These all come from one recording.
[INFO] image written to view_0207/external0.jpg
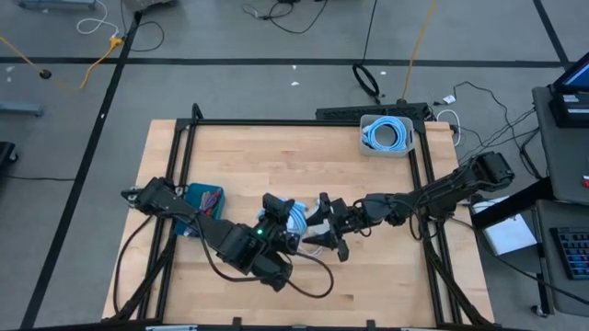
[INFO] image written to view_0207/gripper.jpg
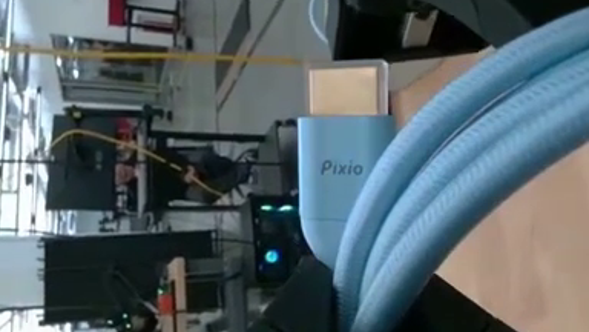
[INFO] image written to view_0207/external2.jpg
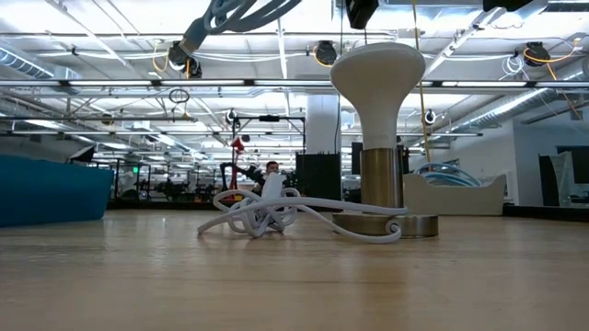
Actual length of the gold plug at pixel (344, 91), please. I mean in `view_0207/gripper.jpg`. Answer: 1.6cm
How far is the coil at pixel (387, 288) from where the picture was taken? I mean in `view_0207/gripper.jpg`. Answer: 7.7cm
